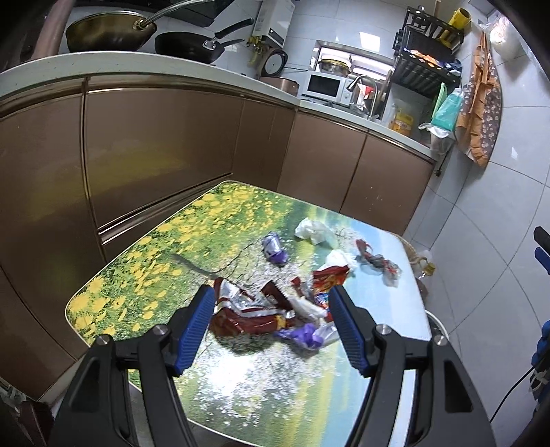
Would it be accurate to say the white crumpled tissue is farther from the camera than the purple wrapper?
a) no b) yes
b)
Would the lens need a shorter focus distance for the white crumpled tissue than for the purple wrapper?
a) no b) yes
a)
